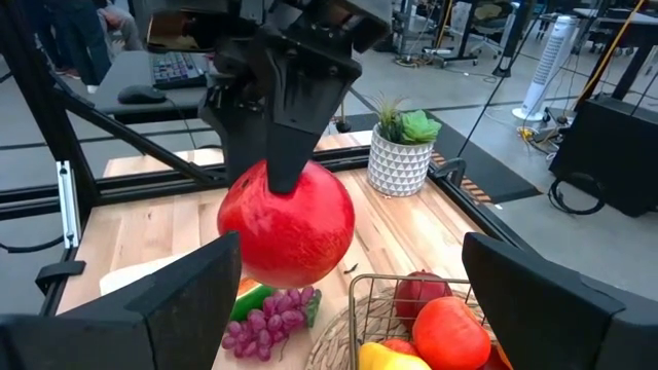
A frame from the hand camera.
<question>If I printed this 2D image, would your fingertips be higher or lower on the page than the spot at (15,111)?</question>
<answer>In the 2D image, the fingertips appear lower than the spot at (15,111).</answer>
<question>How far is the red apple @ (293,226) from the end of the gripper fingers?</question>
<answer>Estimated at 73 millimetres.</answer>
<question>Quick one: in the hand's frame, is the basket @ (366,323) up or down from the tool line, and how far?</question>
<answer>The basket @ (366,323) is 275 millimetres down.</answer>
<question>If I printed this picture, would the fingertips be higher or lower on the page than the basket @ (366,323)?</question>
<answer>In the picture, the fingertips appear higher than the basket @ (366,323).</answer>
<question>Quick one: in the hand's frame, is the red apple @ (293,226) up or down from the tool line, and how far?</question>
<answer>You'd move 26 millimetres down.</answer>
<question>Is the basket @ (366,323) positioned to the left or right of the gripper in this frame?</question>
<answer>It's right for the basket @ (366,323).</answer>
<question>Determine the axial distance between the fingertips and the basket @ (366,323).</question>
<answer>Still 261 millimetres.</answer>
